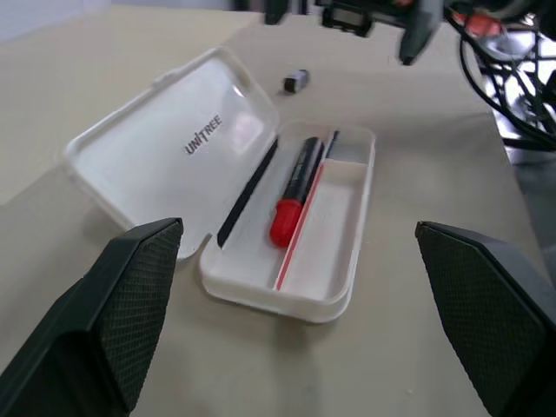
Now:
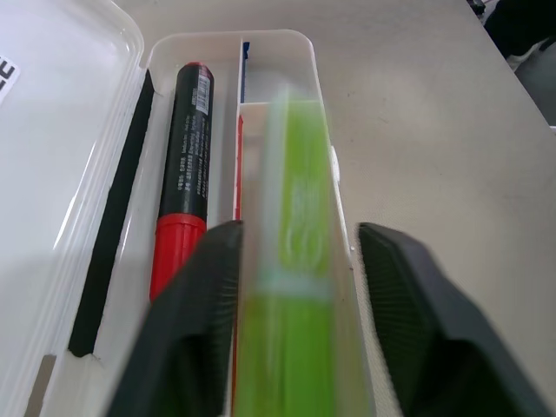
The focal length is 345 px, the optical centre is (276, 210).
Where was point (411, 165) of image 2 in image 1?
[412, 216]
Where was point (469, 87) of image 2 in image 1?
[468, 185]
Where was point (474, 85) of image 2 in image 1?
[472, 185]
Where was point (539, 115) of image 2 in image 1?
[509, 210]
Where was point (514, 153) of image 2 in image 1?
[482, 225]
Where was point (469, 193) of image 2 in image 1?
hidden
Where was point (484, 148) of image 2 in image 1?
[462, 218]
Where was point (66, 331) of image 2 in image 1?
[220, 229]
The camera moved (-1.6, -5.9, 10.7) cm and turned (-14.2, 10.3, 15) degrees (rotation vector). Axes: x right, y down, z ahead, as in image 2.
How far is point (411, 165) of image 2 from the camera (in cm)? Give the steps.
Match in image 1: (412, 216)
Lens distortion: small
With the camera's turn undone = (412, 216) rotated by (14.2, -10.3, -15) degrees = (334, 104)
Parallax in x = 334 - 411 = -77 px
Pixels from centre = 334 - 276 = 58 px
Depth = (focal length * move right - pixels from centre * move ahead) / parallax = (345 * (-1.6) - 58 * 10.7) / (-77) = (-552 - 620.6) / (-77) = -1172.6 / (-77) = 15.2 cm
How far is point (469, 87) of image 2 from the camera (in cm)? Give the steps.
Match in image 1: (468, 185)
Lens distortion: small
With the camera's turn undone = (468, 185) rotated by (14.2, -10.3, -15) degrees = (380, 60)
Parallax in x = 380 - 469 = -89 px
Pixels from centre = 380 - 276 = 104 px
Depth = (focal length * move right - pixels from centre * move ahead) / parallax = (345 * (-1.6) - 104 * 10.7) / (-89) = (-552 - 1112.8) / (-89) = -1664.8 / (-89) = 18.7 cm
